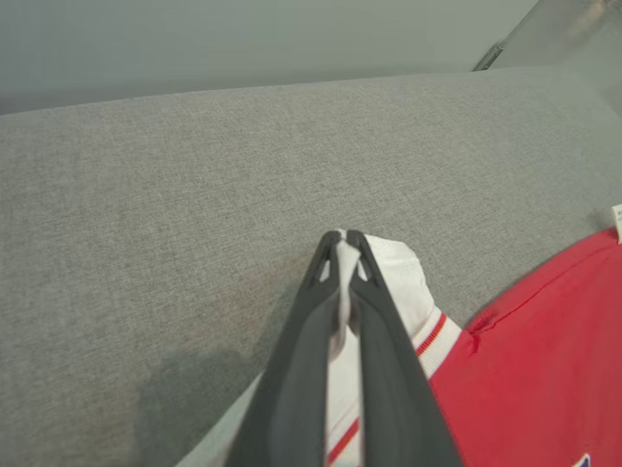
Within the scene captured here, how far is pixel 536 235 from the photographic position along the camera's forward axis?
0.22 metres

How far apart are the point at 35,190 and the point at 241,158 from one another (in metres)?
0.09

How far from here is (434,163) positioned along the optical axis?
0.23m

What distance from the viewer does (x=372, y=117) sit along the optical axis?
0.24m

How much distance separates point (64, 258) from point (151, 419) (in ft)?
0.24

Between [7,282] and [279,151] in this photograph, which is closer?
[7,282]

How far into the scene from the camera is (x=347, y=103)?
23.9 centimetres

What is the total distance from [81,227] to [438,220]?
0.633ft

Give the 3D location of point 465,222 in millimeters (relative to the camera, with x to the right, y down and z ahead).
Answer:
(105, -8, 207)

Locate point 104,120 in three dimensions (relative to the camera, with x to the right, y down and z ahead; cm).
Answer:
(-10.9, -6.0, 17.0)

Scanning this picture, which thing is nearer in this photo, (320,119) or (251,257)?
(251,257)

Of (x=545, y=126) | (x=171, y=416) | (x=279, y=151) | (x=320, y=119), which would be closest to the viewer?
(x=171, y=416)

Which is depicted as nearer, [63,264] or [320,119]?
[63,264]

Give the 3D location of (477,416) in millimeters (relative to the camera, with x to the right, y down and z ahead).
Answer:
(80, 89, 147)

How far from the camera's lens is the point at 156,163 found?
6.46 inches

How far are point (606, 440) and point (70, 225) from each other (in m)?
0.29

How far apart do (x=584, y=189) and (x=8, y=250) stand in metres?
0.40

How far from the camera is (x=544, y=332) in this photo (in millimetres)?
177

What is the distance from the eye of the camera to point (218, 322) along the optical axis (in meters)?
0.14

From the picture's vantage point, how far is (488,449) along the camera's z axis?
0.14m

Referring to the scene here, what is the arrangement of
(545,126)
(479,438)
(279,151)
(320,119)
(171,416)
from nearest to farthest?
(171,416)
(479,438)
(279,151)
(320,119)
(545,126)

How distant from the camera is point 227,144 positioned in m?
0.18

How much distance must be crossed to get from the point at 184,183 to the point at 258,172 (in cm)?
4.0
